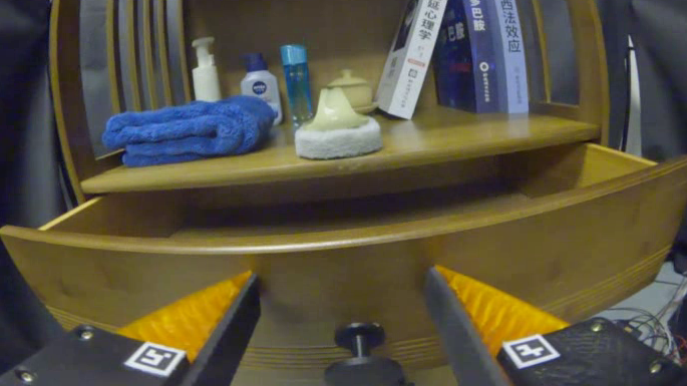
Work out which of the open drawer at (345, 258) and point (220, 139) is closer to the camera.
Answer: The open drawer at (345, 258)
Quick one: depth of point (128, 139)?
Answer: 29.4 centimeters
Which one is less deep in the scene, point (551, 211) or point (598, 81)?
Answer: Point (551, 211)
